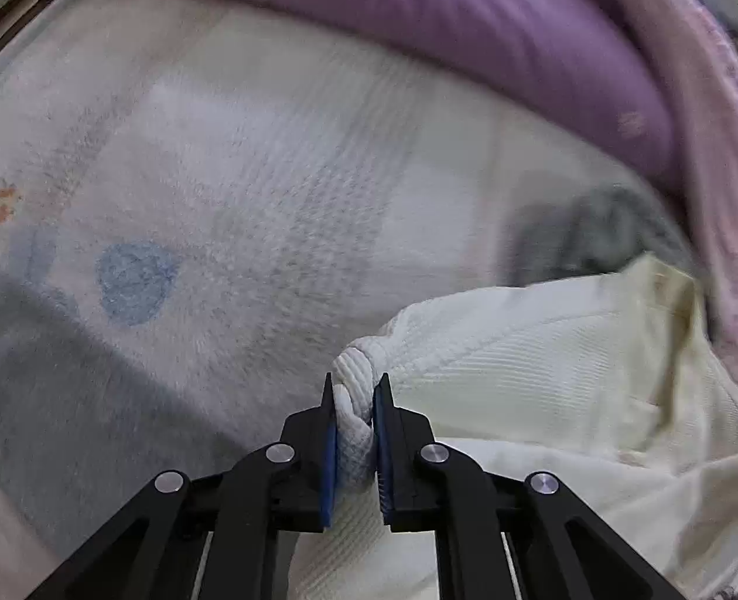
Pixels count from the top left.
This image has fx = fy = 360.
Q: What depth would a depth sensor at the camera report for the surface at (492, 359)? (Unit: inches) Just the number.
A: 5.5
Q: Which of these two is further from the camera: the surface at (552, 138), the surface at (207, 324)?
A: surface at (552, 138)
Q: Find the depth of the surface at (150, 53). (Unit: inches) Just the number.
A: 7.9
